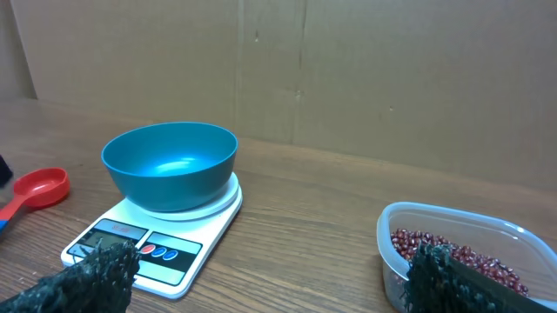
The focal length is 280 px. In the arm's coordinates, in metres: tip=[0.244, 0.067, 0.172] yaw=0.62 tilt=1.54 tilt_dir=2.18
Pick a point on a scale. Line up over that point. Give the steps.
Scale: at (147, 248)
Going straight down, the gripper lands: below the picture
Offset right in the picture ≈ -0.136 m
Offset up in the picture ≈ 0.168 m
Picture right, in the arm's axes = (cos(yaw), sin(yaw)) = (cos(0.62), sin(0.62)) = (0.814, 0.581)
Picture up, in the arm's axes = (-sin(yaw), cos(yaw)) = (-0.581, 0.814)
Move = offset right · picture right + offset up · picture up = -0.136 · (0.814, 0.581) + 0.168 · (-0.581, 0.814) = (-0.208, 0.058) m
Target = tip + move = (0.244, 0.067) + (-0.208, 0.058) = (0.036, 0.125) m
Length of the move = √((-0.208)² + 0.058²) = 0.216 m
Lined up already (within 0.02 m)? 0.216 ≥ 0.02, so no
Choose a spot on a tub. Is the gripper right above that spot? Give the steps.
Tub: at (409, 225)
Going straight down, the gripper lands: below the picture
Offset right in the picture ≈ 0.162 m
Offset up in the picture ≈ 0.188 m
Picture right, in the arm's axes = (cos(yaw), sin(yaw)) = (cos(0.62), sin(0.62)) = (0.814, 0.581)
Picture up, in the arm's axes = (-sin(yaw), cos(yaw)) = (-0.581, 0.814)
Move = offset right · picture right + offset up · picture up = 0.162 · (0.814, 0.581) + 0.188 · (-0.581, 0.814) = (0.023, 0.247) m
Target = tip + move = (0.244, 0.067) + (0.023, 0.247) = (0.267, 0.314) m
Length of the move = √(0.023² + 0.247²) = 0.248 m
Lined up (within 0.02 m)? 0.248 ≥ 0.02, so no
